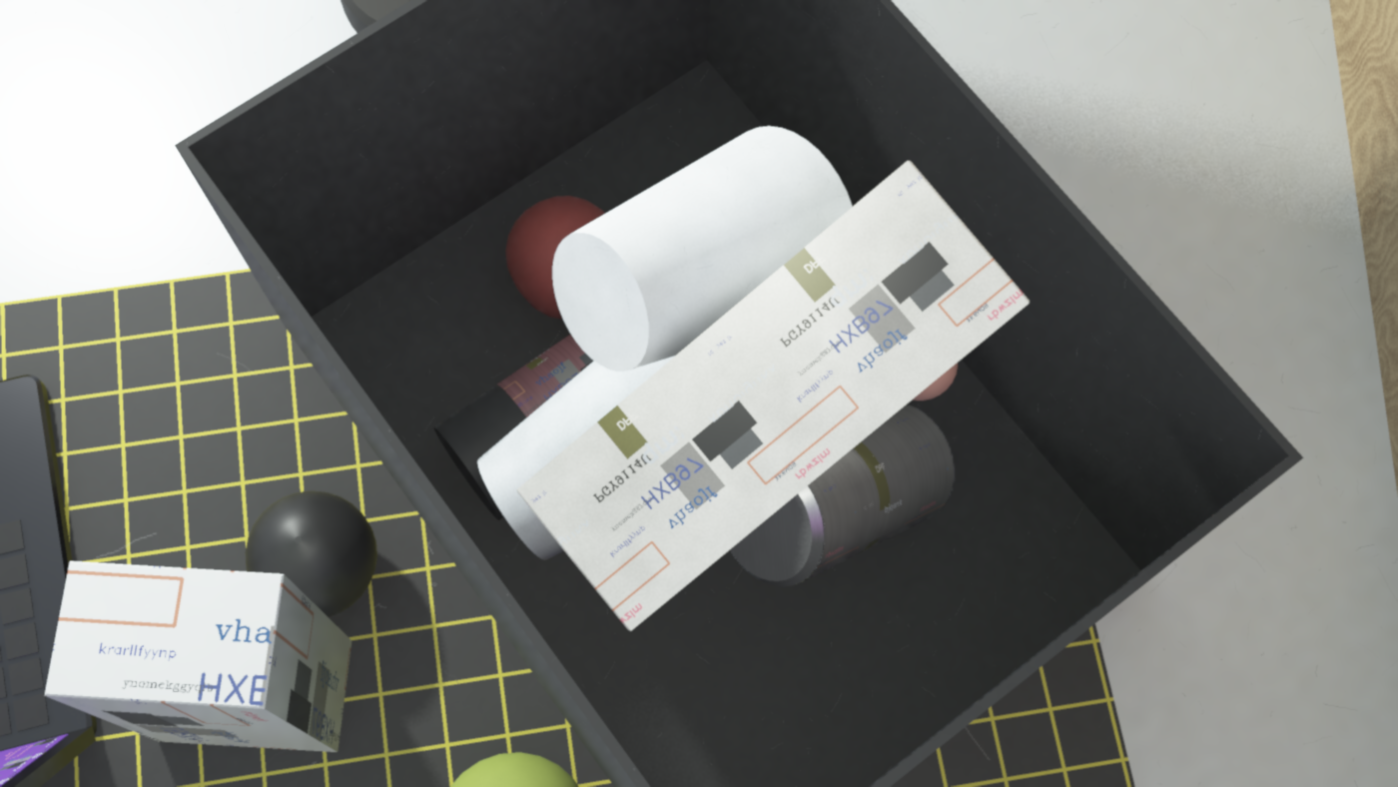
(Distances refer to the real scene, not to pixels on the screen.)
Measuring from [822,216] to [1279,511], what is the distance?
0.364 m

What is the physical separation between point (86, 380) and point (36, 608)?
13.2 centimetres

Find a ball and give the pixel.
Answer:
(316, 547)

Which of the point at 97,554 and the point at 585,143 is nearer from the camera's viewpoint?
the point at 97,554

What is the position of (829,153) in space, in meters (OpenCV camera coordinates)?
(0.072, -0.133, 0.891)

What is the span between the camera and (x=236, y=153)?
0.728 meters

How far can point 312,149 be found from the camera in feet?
2.513

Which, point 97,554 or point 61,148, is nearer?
point 97,554

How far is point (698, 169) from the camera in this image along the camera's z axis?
2.253 ft

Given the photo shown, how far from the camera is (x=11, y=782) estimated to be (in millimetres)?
711

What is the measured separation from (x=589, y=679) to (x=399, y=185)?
0.918ft

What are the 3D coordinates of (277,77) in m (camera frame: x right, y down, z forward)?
(-0.253, -0.189, 0.961)

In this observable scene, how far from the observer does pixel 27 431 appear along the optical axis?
0.873m

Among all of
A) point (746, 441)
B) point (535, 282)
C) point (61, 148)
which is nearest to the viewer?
point (746, 441)

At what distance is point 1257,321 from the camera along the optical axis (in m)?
0.923

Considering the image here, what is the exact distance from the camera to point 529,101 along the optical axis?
0.866 meters

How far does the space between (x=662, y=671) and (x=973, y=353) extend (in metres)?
0.244

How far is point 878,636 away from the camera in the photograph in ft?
2.807
